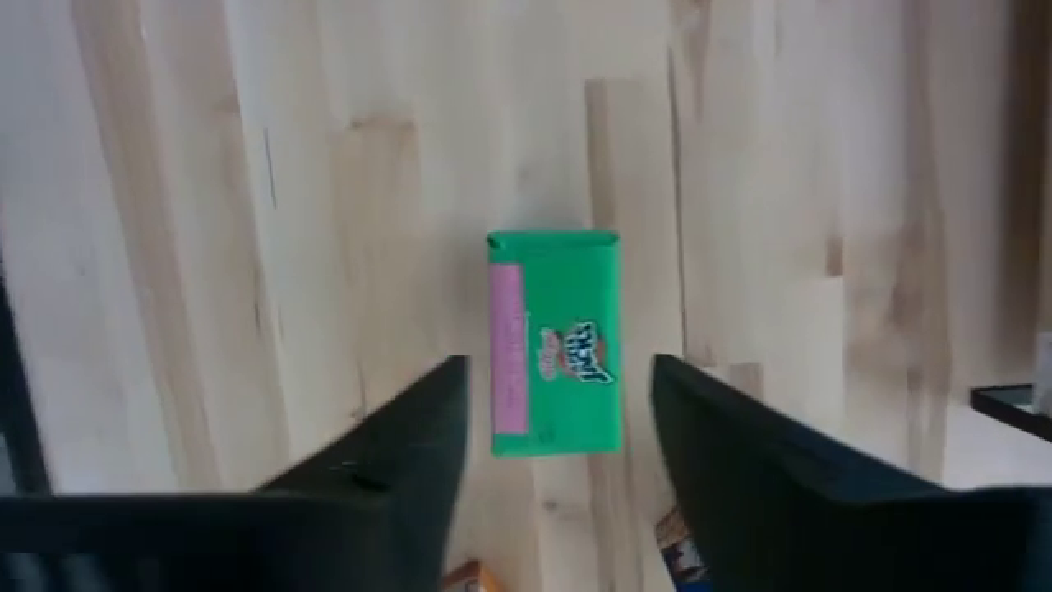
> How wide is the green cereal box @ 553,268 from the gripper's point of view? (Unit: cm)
3.9 cm
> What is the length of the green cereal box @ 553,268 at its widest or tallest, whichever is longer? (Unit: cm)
7.0 cm
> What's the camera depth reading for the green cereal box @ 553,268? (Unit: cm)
16.4 cm
